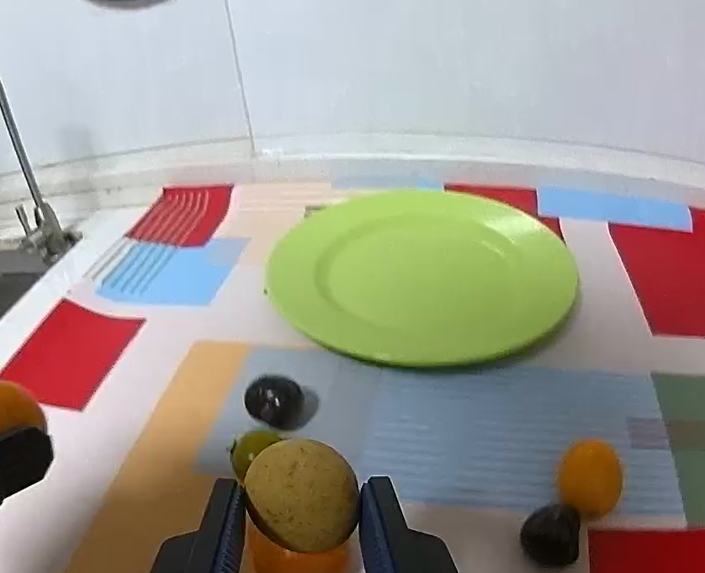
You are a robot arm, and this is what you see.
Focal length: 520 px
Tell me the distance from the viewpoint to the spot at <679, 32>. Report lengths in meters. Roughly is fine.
0.35 metres
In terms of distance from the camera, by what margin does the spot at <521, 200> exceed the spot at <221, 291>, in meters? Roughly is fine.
0.06 metres
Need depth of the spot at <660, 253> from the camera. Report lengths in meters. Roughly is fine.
0.38 metres
